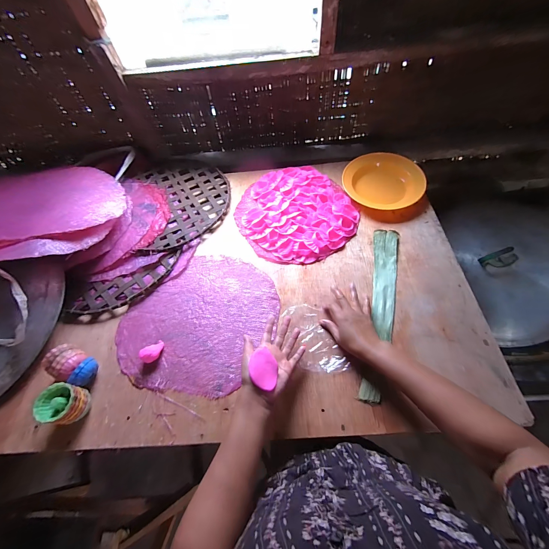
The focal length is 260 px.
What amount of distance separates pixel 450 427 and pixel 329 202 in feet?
1.84

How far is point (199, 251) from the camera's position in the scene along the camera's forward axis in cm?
68.9

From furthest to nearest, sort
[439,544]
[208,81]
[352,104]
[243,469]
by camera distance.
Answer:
[352,104] → [208,81] → [243,469] → [439,544]

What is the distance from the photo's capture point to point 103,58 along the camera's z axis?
649mm

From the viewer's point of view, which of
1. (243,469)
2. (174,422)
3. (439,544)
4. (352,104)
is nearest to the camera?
(439,544)

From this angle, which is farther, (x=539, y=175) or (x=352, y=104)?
(x=539, y=175)

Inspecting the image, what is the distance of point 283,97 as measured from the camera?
81.5 cm

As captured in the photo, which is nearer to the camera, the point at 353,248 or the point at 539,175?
the point at 353,248

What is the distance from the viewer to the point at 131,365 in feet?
1.79

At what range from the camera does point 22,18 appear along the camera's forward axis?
25.65 inches

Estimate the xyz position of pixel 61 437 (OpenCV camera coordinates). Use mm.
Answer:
(-402, 307, 484)

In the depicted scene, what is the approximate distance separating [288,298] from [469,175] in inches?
32.71

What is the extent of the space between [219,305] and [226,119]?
2.151 feet

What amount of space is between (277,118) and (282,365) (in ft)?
2.62

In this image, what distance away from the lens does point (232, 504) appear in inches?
13.58

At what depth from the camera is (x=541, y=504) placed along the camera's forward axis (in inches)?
8.97

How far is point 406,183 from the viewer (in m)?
0.74

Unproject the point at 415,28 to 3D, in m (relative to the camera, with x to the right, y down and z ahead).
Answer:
(0.360, -0.630, 0.666)

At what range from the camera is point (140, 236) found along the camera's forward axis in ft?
2.27

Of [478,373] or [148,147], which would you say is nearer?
[478,373]

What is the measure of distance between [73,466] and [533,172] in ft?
7.54

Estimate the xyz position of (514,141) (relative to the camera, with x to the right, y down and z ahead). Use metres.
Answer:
(0.871, -0.485, 0.943)

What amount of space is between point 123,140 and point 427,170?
1.13 metres
